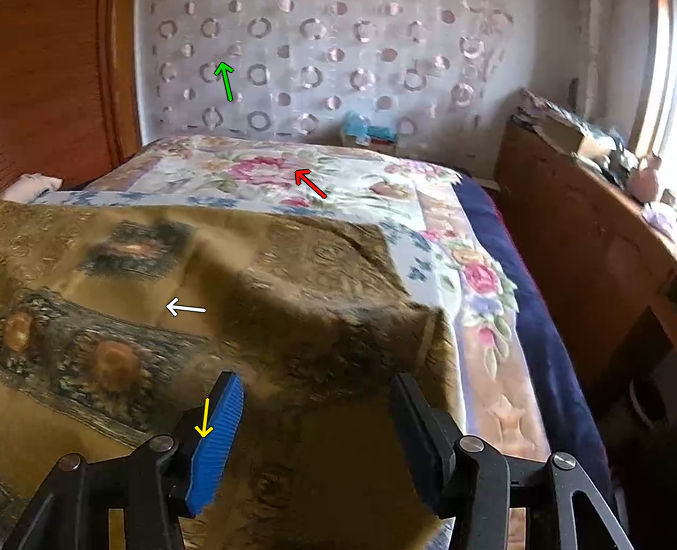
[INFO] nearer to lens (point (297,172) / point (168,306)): point (168,306)
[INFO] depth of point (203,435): 7.4 centimeters
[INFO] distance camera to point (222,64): 169.7 centimeters
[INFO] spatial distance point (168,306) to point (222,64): 209.0 centimeters
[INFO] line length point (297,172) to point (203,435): 118.2 centimeters
